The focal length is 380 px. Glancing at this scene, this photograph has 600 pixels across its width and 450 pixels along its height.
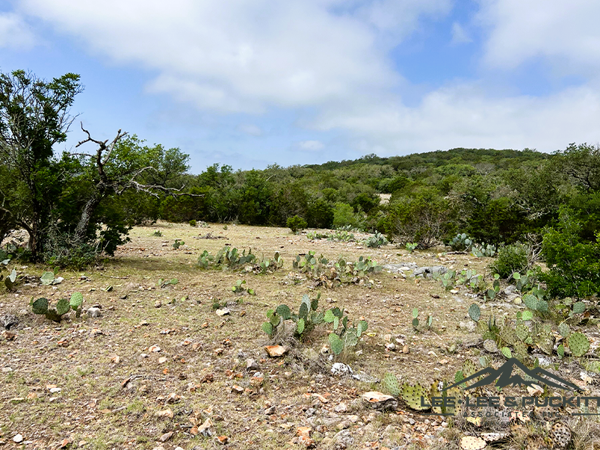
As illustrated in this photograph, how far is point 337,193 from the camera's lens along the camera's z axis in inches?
1477

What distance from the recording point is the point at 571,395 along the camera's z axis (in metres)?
3.31

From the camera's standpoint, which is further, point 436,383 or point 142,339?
point 142,339

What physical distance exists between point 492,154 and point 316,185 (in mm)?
50515

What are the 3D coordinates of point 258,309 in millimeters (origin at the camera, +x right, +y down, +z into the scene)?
(-662, 1341, 5949)

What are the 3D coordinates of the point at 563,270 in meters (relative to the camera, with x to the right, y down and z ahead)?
(4.82, 0.83, 6.94)

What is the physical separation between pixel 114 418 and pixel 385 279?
704 cm

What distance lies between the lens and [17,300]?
5634 millimetres

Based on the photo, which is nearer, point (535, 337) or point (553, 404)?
point (553, 404)

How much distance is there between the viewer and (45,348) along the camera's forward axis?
4.16m

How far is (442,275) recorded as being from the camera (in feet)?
28.5

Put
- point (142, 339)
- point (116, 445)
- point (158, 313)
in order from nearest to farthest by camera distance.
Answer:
point (116, 445)
point (142, 339)
point (158, 313)

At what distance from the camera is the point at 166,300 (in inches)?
245

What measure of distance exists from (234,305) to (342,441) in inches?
142

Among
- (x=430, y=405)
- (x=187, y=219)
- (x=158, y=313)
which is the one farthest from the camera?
(x=187, y=219)

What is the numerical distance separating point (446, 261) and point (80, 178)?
10256 mm

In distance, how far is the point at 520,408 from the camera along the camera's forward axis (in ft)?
10.0

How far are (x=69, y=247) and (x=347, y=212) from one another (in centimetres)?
1885

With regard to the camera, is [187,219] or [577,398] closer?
[577,398]

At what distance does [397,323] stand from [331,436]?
128 inches

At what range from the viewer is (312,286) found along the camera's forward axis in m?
7.85

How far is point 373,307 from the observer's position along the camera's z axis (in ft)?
22.0

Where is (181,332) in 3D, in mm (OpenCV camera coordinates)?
(-1522, 1383, 4846)
